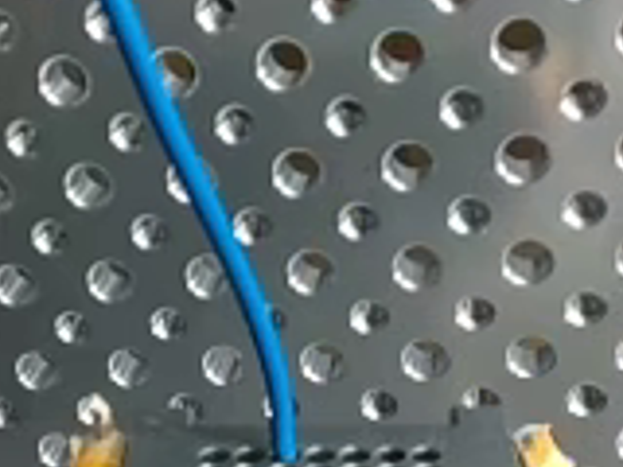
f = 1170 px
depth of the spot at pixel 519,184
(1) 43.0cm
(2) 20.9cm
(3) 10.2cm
2
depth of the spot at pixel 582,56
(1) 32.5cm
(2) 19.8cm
2
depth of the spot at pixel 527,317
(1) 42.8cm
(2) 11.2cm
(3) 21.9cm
3
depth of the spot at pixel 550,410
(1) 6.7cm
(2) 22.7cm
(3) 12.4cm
2
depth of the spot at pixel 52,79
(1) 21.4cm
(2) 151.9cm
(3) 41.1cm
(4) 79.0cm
1
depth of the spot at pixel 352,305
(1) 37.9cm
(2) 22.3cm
2
